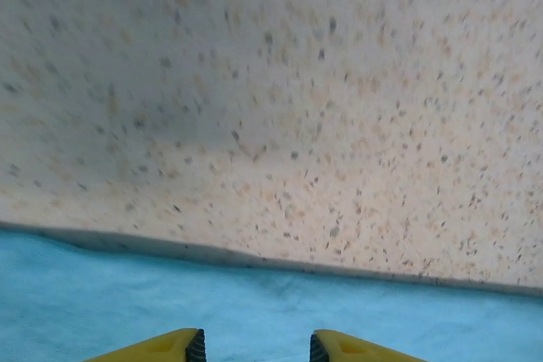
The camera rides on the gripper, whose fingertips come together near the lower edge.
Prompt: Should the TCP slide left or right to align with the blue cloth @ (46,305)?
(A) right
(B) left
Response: B

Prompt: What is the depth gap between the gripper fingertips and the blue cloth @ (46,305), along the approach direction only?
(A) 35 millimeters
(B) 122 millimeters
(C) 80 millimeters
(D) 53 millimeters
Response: A

